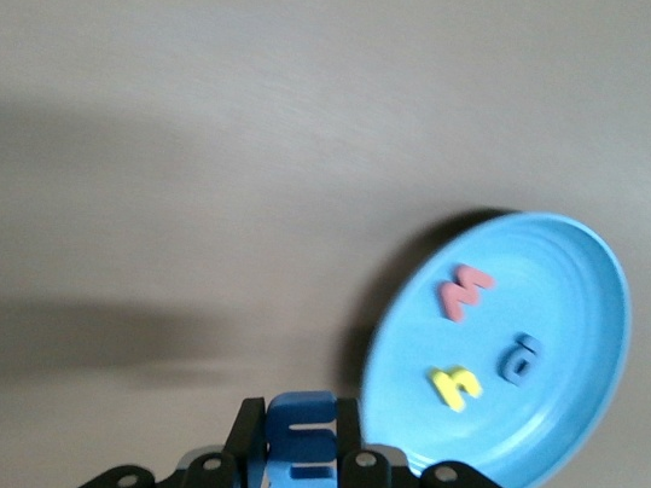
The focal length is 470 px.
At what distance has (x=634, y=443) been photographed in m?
0.385

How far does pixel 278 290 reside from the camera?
239 mm

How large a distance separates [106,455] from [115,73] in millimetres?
178

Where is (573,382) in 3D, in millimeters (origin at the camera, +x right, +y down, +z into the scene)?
(174, 97, 322)

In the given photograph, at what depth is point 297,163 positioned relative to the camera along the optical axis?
0.227 metres

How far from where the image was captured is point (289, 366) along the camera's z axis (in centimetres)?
25.1

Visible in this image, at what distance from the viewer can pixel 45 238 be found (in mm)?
196

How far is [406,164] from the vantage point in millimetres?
248

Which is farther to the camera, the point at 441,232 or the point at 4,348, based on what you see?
the point at 441,232

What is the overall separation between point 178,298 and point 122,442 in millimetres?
78

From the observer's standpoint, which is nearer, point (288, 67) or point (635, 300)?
point (288, 67)

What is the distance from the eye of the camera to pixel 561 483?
361 millimetres

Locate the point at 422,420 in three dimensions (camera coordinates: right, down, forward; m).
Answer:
(0.060, 0.110, 0.286)

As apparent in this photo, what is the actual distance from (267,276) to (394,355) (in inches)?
3.52

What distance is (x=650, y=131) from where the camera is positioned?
1.009 ft

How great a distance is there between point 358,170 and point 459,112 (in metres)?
0.067

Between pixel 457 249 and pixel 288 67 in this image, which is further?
pixel 457 249
